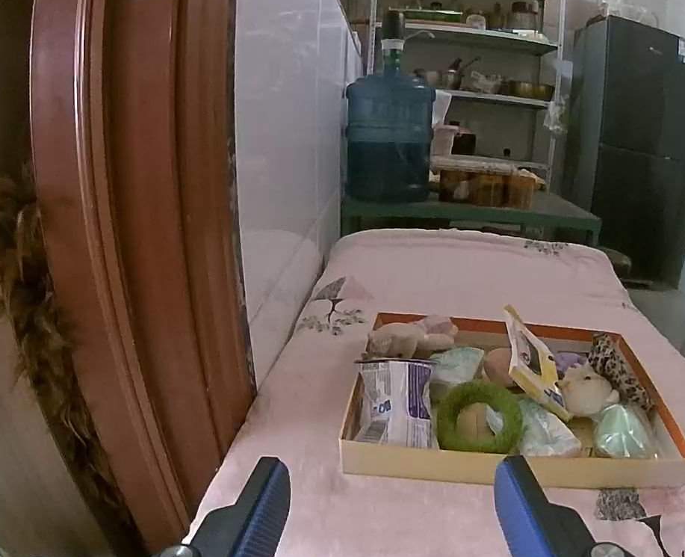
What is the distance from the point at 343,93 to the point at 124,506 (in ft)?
3.911

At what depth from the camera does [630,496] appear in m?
0.283

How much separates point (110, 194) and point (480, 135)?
2.457 m

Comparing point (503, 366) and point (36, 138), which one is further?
point (503, 366)

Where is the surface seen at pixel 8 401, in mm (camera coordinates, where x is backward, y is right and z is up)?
(-376, -356, -109)

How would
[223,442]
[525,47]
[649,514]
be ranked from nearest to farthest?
[649,514]
[223,442]
[525,47]

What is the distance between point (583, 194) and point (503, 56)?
3.009 ft

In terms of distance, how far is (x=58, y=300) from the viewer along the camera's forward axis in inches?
12.97

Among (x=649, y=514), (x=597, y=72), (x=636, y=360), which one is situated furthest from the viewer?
(x=597, y=72)

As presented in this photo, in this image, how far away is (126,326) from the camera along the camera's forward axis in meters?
0.321

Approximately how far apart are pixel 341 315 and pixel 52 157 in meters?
0.409

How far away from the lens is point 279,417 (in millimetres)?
403

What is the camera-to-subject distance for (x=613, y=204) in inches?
83.47

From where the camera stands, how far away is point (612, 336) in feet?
1.561

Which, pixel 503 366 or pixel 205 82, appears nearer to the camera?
pixel 205 82

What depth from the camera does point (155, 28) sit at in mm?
254

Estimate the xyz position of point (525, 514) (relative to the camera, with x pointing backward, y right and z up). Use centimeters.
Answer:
(-8.1, 3.7, -4.8)

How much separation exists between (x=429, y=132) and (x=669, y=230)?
70.47 inches

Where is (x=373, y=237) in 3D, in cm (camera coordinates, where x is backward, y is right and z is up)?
(-92.0, 6.0, 8.3)

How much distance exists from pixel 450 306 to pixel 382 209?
745 millimetres

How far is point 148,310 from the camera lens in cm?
32.5

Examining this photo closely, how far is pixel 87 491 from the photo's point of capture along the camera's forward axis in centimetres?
42.2

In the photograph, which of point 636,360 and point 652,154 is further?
point 652,154
